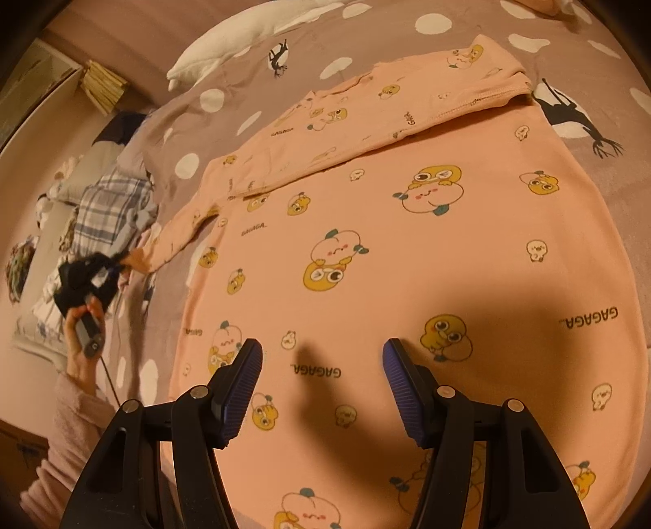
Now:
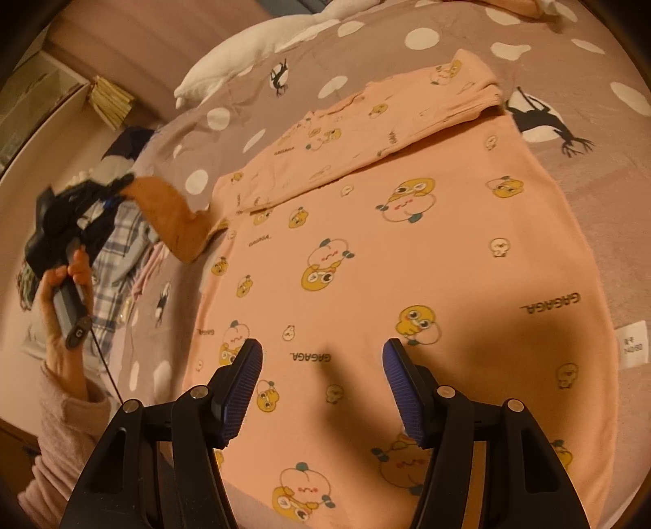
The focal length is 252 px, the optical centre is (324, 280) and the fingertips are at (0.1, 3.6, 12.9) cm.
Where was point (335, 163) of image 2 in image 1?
[341, 145]
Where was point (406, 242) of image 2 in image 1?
[430, 237]
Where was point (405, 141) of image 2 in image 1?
[426, 123]
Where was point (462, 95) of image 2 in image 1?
[487, 79]
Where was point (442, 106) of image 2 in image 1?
[466, 90]
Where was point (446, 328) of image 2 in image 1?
[476, 341]
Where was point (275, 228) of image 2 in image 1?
[271, 215]
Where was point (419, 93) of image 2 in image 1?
[436, 76]
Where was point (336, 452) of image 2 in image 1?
[346, 479]
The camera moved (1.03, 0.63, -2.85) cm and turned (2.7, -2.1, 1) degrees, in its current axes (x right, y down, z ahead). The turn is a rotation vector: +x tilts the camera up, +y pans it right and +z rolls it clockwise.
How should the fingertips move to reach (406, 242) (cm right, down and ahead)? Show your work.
In image 1: (430, 237)
Lens distortion: too large to triangulate
Estimated depth: about 15.6 cm
Right of the camera: about 5.3 cm
Down from the camera: about -2.4 cm
Offset = (right, down, depth) - fingertips = (5.3, -2.4, 15.6) - (0.1, 3.6, 12.9) = (5.2, -6.0, 2.7) cm
Between the fingers? no
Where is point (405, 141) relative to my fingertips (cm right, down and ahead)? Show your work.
In image 1: (426, 123)
Lens distortion: too large to triangulate
Estimated depth: about 17.8 cm
Right of the camera: about 6.7 cm
Down from the camera: about -11.5 cm
Offset = (right, down, depth) - fingertips = (6.7, -11.5, 17.8) - (0.1, 3.6, 12.9) = (6.6, -15.1, 4.9) cm
Between the fingers? no
